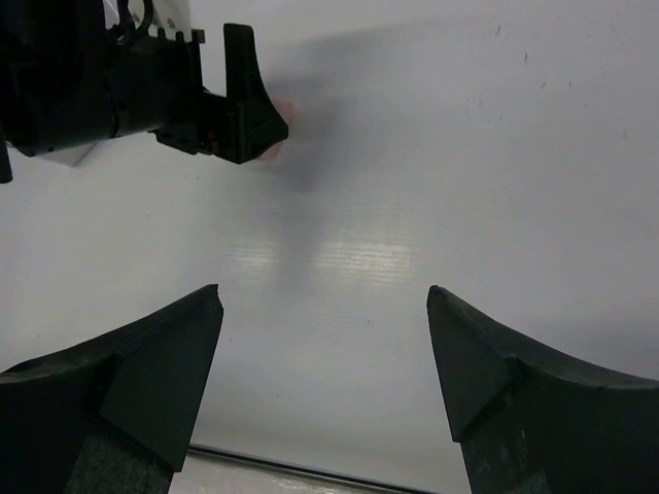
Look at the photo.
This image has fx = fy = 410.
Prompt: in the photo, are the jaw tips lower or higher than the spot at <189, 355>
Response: The jaw tips are higher in the photo.

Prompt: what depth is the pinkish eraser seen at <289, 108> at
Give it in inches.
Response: Depth: 16.3 inches.

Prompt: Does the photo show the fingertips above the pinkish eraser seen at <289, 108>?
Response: No.

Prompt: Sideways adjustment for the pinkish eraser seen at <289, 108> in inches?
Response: About 1.8 inches left.

